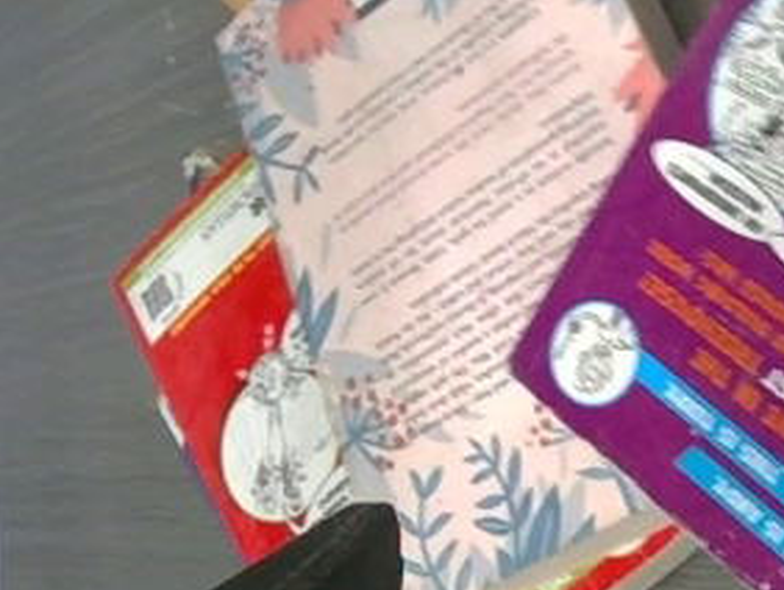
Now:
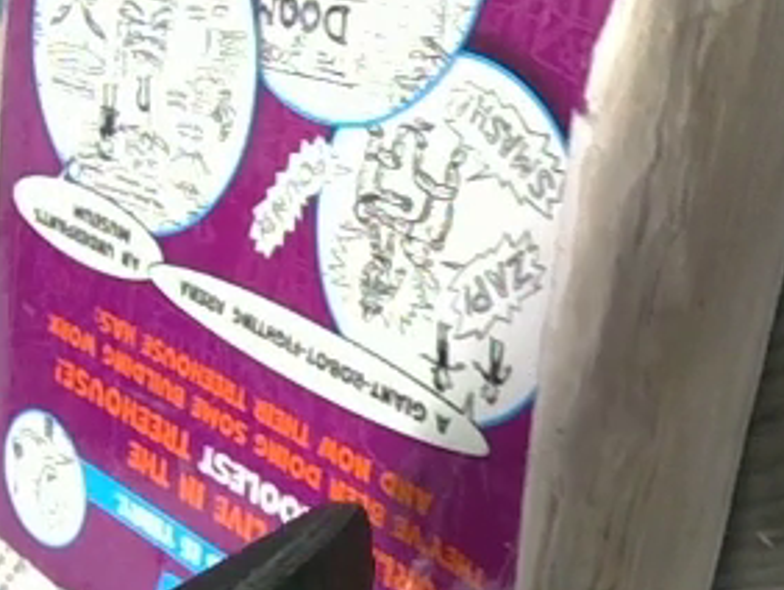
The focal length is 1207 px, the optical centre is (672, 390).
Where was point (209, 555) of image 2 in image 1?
[746, 445]
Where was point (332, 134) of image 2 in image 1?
out of view
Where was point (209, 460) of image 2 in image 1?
[775, 379]
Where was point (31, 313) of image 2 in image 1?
[634, 234]
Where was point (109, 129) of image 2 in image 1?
[771, 132]
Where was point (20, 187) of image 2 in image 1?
[661, 145]
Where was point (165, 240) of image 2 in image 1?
out of view
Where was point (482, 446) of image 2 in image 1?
out of view
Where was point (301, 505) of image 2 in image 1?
out of view
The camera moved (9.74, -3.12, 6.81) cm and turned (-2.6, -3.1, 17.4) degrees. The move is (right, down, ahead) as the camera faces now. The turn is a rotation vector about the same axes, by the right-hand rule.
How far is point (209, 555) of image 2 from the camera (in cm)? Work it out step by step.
In image 1: (746, 445)
Lens distortion: small
Without the rotation = (746, 445) rotated by (2.6, 3.1, -17.4) degrees = (816, 357)
Shift in x = 816 - 209 = 607 px
Pixels from centre = 816 - 672 = 144 px
Depth = (focal length * move right - pixels from centre * move ahead) / shift = (1207 * 9.74 - 144 * 6.81) / 607 = (11756.18 - 980.64) / 607 = 10775.54 / 607 = 17.8 cm
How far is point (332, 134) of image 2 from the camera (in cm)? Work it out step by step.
In image 1: out of view, so can't triangulate
Depth by eye ≈ 15.0 cm
